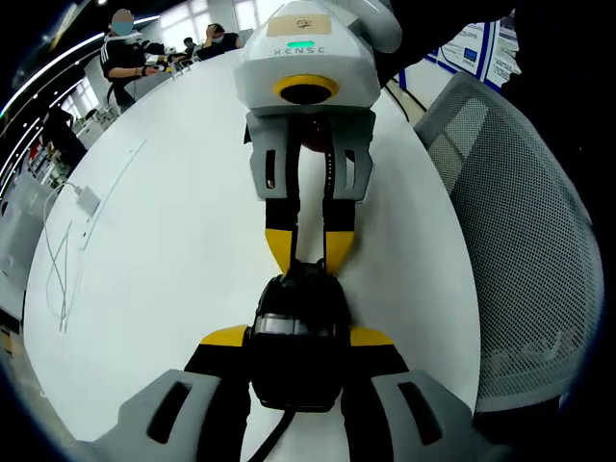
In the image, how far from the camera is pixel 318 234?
0.204m

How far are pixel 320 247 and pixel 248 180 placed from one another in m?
0.123

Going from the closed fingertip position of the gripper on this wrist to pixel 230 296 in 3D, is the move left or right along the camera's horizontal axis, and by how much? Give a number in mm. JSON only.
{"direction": "left", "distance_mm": 69}

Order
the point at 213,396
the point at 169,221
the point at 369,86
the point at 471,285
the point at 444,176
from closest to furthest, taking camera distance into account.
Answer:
1. the point at 213,396
2. the point at 369,86
3. the point at 471,285
4. the point at 169,221
5. the point at 444,176

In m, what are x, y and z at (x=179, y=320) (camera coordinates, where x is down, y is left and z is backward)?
(0.082, 0.119, -0.158)

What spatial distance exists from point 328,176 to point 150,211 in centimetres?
25.0

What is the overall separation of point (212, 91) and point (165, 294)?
571 mm

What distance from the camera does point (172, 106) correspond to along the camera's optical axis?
446 mm

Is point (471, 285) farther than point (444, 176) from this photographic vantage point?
No

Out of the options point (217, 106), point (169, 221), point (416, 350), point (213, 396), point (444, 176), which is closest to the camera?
point (213, 396)

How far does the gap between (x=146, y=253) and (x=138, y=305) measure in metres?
0.065

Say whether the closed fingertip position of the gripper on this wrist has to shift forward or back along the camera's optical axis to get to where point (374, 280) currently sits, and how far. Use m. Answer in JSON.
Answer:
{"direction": "forward", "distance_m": 0.063}

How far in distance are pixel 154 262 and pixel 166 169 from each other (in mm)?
171

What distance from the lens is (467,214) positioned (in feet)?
0.692

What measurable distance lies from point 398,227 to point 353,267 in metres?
0.070

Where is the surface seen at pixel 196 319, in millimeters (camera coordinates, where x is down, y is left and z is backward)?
(78, 98, -159)

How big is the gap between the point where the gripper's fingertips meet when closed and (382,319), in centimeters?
8.3

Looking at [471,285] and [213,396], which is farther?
[471,285]

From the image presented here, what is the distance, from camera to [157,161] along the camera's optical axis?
0.954 ft

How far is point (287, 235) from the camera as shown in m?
0.150

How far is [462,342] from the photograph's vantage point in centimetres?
13.8

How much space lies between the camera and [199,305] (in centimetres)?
16.5

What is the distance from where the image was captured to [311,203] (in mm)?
221

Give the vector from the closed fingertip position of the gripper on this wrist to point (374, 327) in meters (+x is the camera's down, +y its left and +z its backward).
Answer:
(0.023, -0.060, -0.043)

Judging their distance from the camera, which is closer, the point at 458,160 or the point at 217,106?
the point at 458,160

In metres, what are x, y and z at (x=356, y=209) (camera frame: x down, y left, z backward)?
(-0.028, -0.058, -0.216)

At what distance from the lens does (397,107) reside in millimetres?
331
